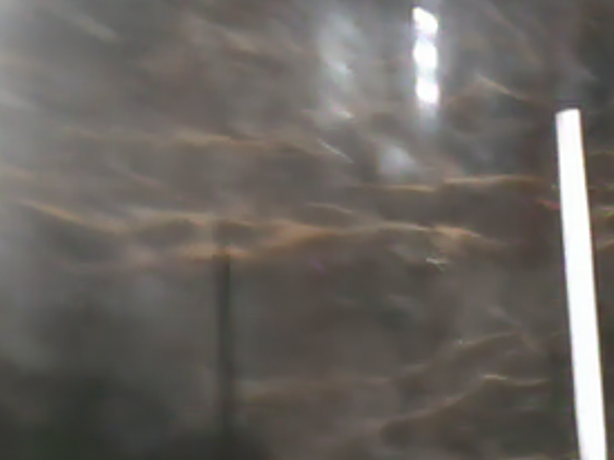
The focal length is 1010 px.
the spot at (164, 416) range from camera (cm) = 43
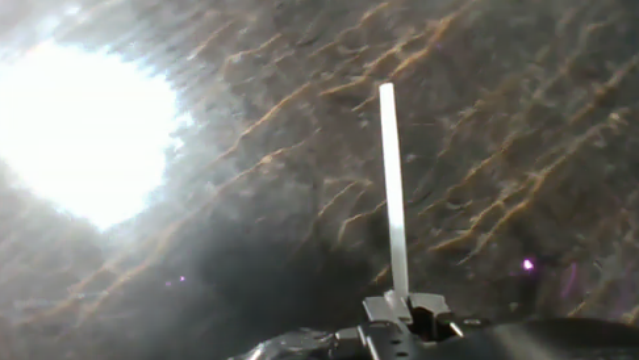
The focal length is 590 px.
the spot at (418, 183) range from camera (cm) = 46
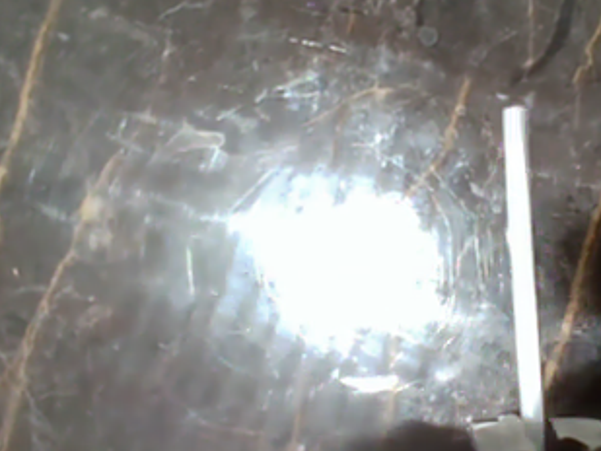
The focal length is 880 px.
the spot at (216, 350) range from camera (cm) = 22
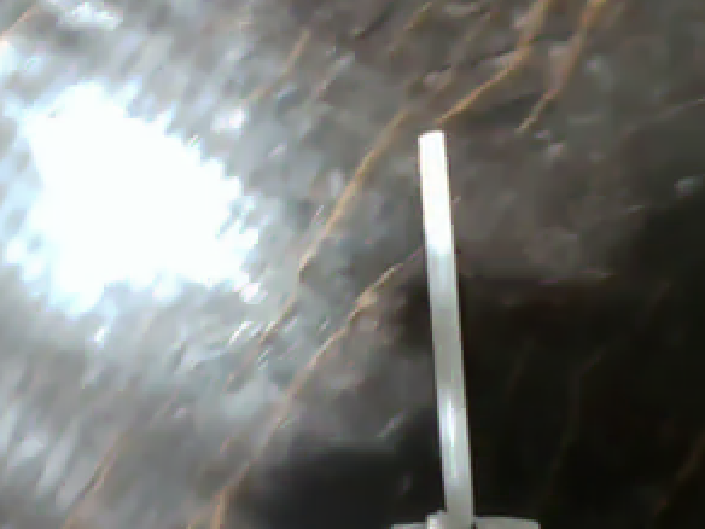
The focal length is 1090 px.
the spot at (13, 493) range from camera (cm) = 36
